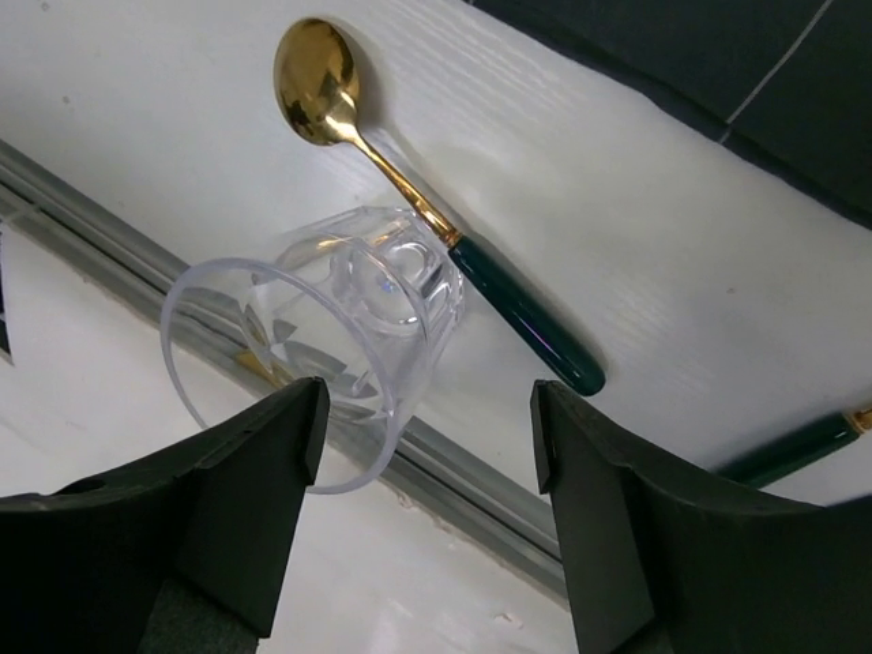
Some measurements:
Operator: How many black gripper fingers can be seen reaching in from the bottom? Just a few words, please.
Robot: Two gripper fingers
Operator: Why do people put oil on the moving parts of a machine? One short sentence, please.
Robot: Oil reduces friction and wear between the parts.
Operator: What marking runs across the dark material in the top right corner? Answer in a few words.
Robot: A thin, pale straight line
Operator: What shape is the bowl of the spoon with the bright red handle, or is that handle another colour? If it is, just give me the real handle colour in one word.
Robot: Green
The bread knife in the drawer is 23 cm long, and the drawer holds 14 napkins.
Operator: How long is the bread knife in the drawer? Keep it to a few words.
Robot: 23 cm
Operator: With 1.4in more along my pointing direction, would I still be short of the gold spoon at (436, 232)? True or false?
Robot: True
